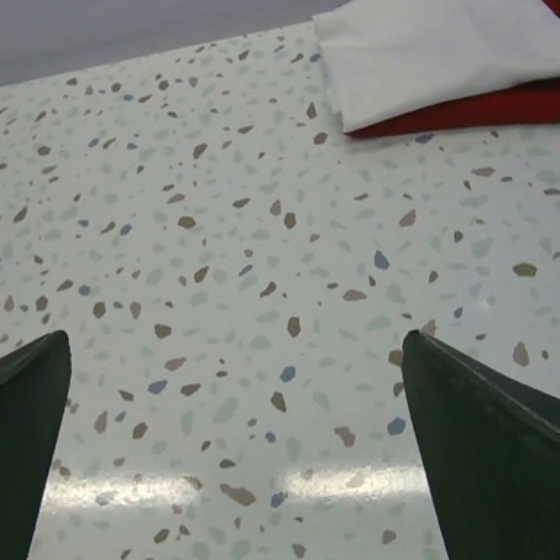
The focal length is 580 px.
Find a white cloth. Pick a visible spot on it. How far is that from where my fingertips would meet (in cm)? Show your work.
Where the fingertips would meet: at (234, 340), depth ≈ 14.9 cm
White cloth: at (434, 38), depth ≈ 58.8 cm
Forward = object depth - fingertip depth = 58.8 - 14.9 = 43.9 cm
Right of the fingertips ≈ 20.2 cm
Down from the fingertips ≈ -25.7 cm
Distance = sqrt(forward^2 + right^2 + down^2) = sqrt(43.9^2 + 20.2^2 + (-25.7)^2) = 54.7 cm
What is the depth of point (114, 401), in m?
0.530
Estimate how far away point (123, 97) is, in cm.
75.7
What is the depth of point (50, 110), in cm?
78.0
